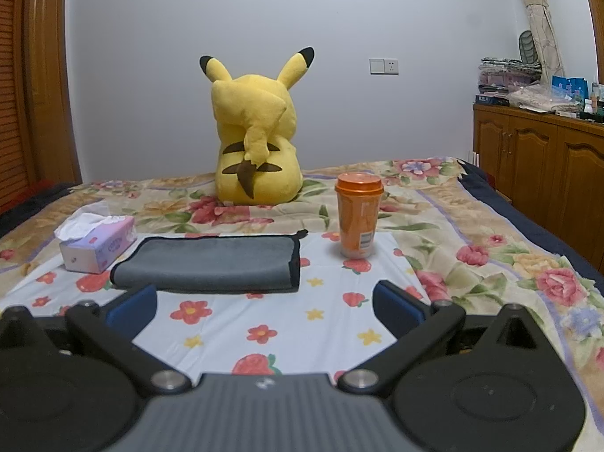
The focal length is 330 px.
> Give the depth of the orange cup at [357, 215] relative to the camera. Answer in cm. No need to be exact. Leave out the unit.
52
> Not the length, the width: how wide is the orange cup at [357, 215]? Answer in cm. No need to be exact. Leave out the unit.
7
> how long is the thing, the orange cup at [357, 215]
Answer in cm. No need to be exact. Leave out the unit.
15
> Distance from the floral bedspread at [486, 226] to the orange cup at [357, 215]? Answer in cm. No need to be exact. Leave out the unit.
39
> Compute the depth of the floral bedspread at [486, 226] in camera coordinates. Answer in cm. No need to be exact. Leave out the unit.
64
